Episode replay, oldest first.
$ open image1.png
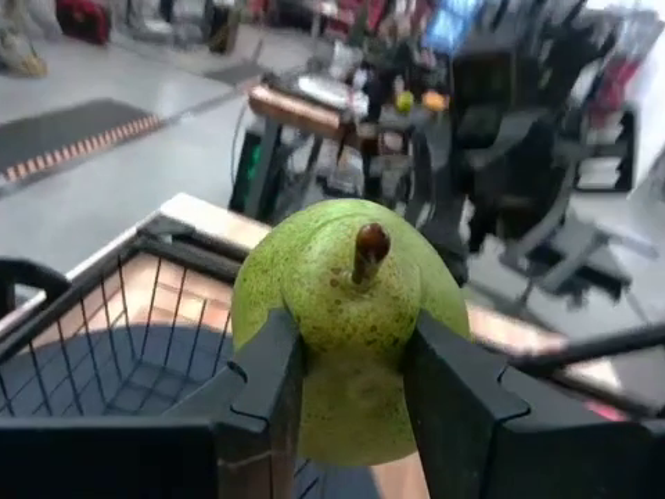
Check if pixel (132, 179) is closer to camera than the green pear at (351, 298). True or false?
False
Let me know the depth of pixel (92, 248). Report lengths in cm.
189
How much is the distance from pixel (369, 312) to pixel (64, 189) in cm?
252
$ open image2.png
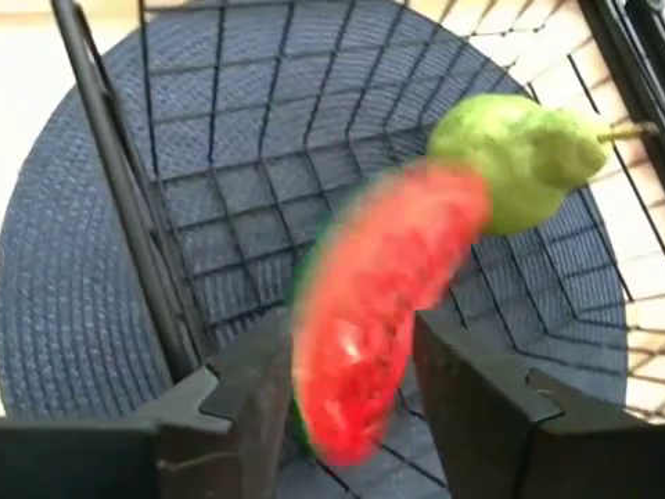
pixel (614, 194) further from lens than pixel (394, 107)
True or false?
True
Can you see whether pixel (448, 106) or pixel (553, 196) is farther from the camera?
pixel (448, 106)
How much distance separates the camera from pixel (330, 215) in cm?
26
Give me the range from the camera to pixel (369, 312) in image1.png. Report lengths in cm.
10
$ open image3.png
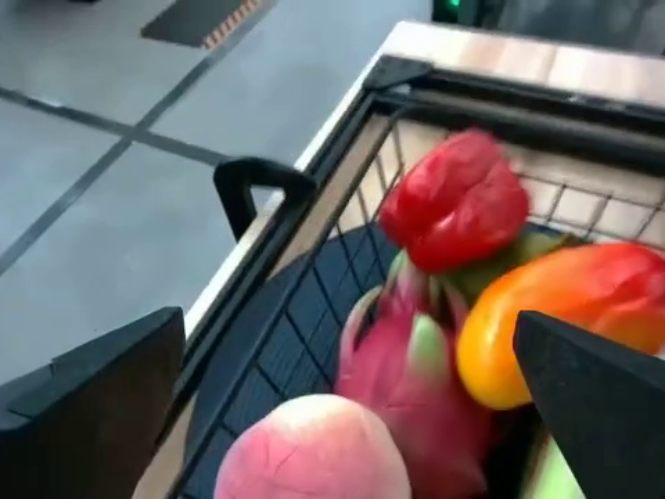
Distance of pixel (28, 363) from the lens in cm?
130
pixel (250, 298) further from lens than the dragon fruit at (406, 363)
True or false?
True
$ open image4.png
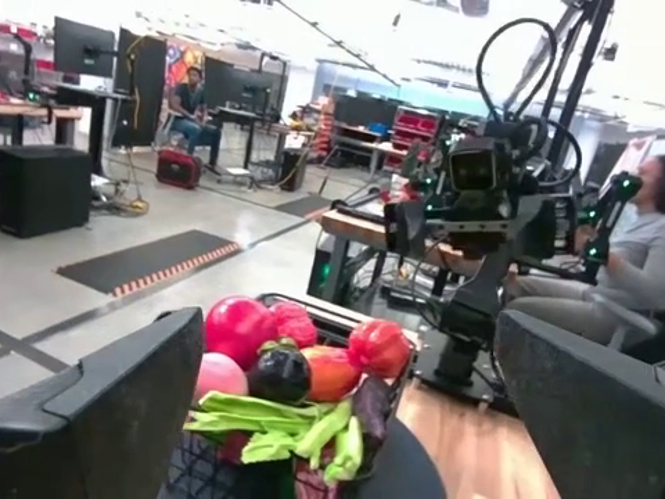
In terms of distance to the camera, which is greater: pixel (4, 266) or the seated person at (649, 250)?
pixel (4, 266)
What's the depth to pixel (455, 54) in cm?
513
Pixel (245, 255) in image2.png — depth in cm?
23
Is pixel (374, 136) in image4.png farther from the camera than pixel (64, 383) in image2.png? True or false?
True
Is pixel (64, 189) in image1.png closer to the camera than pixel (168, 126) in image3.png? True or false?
False
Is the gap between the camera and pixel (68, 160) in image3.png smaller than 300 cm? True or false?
True
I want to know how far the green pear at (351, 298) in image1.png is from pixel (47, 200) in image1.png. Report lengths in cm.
242
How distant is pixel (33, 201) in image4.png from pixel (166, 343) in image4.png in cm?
354
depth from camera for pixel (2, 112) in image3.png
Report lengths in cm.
208
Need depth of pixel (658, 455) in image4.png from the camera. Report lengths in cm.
6
